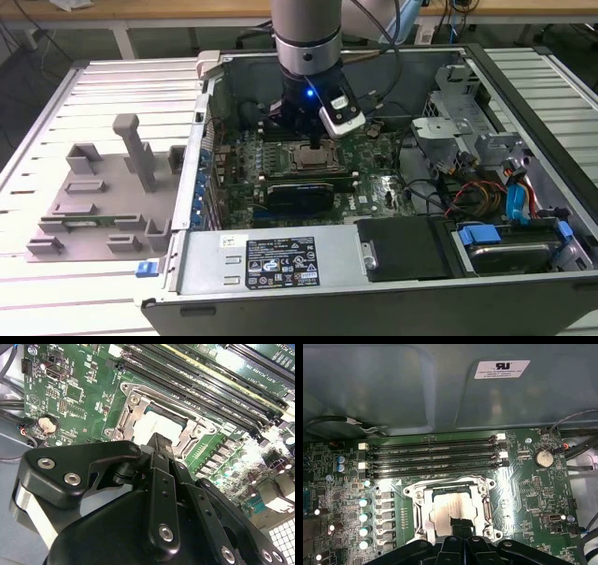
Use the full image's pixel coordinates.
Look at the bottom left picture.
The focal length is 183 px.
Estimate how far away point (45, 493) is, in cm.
6.9
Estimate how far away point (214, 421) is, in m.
0.18
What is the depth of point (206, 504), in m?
0.09
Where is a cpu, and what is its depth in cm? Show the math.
Location: (150, 425)
Opposite edges: (133, 427), (182, 428)
Apparent size = √((182 - 133)² + (428 - 427)²) = 49 px
Actual size ≈ 5.0 cm
Depth = focal length × actual size / apparent size = 183 × 5.0 / 49 = 18.7 cm
